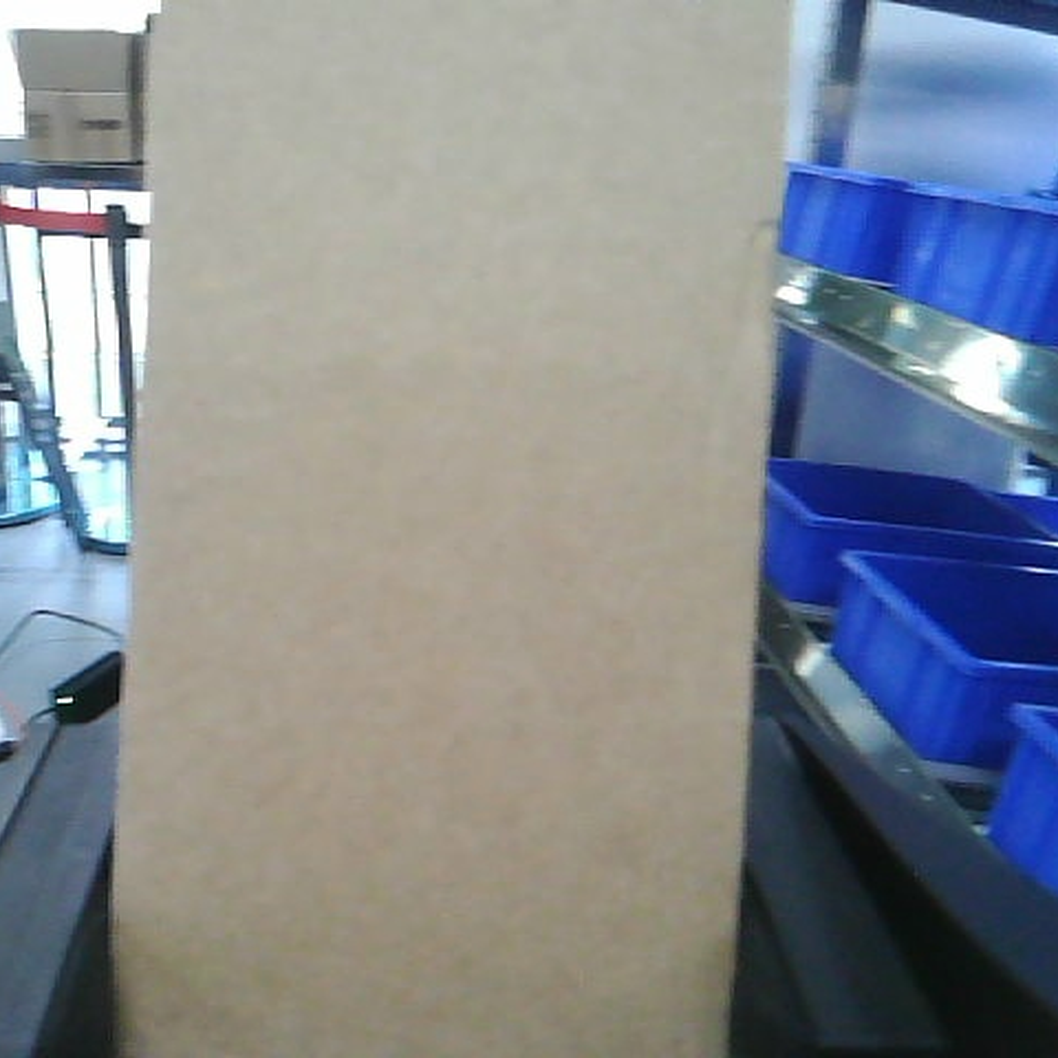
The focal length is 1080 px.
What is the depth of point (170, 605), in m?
0.080
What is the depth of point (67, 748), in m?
0.095
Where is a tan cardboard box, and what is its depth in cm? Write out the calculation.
Pixel: (446, 441)
Edges: (138, 514), (759, 542)
Span in pixels = √((759 − 138)² + (542 − 514)²) = 622 px
Real span ≈ 4.6 cm
Distance from the camera = focal length × real span ÷ span in pixels = 1080 × 4.6 ÷ 622 = 8.0 cm
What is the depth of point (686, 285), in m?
0.081
